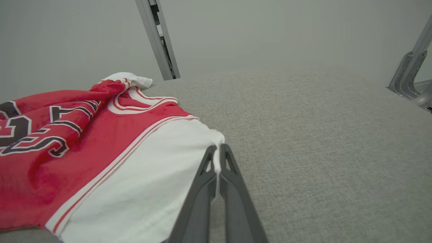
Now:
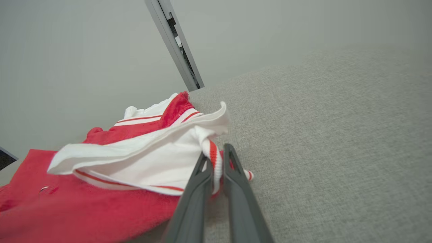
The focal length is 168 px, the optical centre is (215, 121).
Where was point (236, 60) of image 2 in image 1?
[214, 59]
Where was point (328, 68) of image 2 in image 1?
[290, 78]
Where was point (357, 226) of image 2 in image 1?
[284, 200]
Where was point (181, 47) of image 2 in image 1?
[162, 37]
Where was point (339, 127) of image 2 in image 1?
[286, 126]
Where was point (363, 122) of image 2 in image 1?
[306, 124]
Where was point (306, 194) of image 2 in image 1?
[250, 174]
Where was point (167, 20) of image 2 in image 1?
[150, 6]
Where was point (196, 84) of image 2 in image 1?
[173, 75]
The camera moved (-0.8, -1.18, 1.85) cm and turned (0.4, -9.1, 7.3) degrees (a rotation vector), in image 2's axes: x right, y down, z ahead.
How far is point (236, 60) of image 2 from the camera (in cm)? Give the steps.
Same point in image 1: (214, 59)
Lens distortion: small
With the camera's turn undone = (214, 59) rotated by (-0.4, 9.1, -7.3) degrees = (233, 59)
Parallax in x = 233 − 236 = -3 px, too small to triangulate
Depth ≈ 57.7 cm
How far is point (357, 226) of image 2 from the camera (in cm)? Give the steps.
Same point in image 1: (284, 200)
Lens distortion: too large to triangulate
Depth ≈ 10.3 cm
